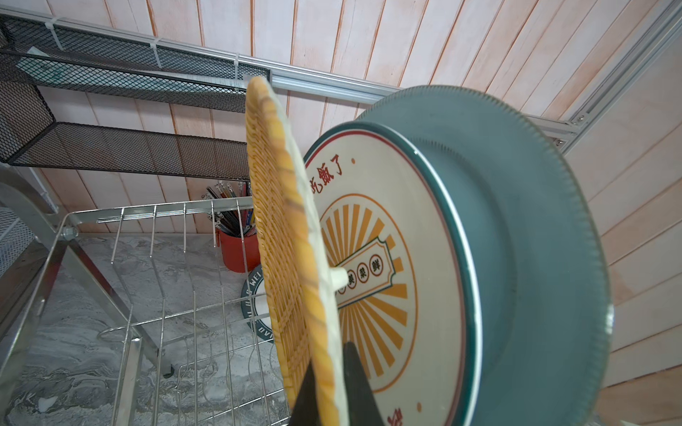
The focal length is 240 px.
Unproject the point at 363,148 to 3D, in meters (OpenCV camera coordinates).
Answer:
(0.013, -0.035, 0.143)

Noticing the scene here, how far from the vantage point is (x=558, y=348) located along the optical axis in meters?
0.089

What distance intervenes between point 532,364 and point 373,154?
4.36 inches

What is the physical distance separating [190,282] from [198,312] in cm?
7.2

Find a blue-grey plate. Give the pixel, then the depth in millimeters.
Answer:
[536, 221], 101 millimeters

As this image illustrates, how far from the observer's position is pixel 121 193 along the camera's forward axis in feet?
1.657

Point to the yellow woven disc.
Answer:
(285,255)

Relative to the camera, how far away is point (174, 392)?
0.374 m

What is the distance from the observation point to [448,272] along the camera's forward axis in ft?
0.317

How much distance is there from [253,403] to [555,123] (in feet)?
2.815

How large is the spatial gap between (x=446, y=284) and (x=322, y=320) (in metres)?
0.060

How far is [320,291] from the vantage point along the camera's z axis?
0.061m

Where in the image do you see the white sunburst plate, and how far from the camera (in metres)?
(387, 259), 0.138 metres

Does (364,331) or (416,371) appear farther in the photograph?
(364,331)

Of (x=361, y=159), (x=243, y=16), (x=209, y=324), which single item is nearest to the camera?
(x=361, y=159)

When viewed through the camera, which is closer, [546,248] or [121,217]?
[546,248]

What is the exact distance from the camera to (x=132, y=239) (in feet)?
1.766

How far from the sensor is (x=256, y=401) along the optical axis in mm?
392

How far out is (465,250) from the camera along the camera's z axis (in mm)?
89

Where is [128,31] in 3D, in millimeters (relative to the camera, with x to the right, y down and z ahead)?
(-309, -247, 347)
